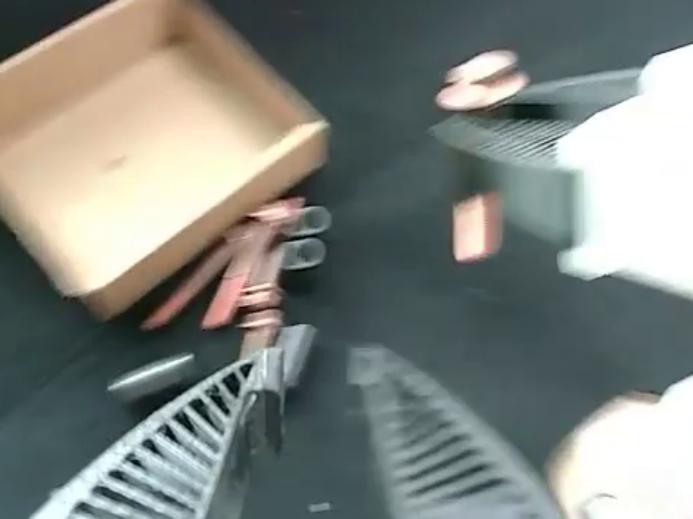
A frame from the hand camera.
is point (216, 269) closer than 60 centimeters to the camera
yes
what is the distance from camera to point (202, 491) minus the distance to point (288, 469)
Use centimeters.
-24.9 centimeters
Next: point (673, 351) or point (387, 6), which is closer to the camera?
point (673, 351)
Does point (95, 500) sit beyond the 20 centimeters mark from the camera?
no
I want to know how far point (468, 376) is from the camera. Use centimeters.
37.3 centimeters
